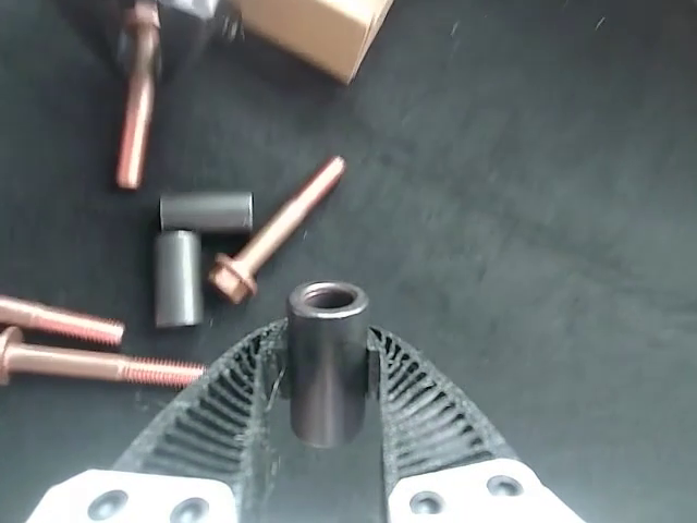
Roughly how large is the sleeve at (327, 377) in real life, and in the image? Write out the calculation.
Real span: about 4.1 cm
Endpoints: (327, 281), (327, 447)
Span in pixels = 447 - 281 = 166 px
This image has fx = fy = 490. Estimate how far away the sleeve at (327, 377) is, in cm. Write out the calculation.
Distance from the camera = focal length * real span / span in pixels = 490 * 4.1 / 166 = 12.1 cm
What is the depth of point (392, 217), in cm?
22.9
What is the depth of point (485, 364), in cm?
22.4
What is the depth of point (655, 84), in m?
0.280
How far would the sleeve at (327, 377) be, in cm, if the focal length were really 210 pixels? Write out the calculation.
Distance from the camera = focal length * real span / span in pixels = 210 * 4.1 / 166 = 5.2 cm
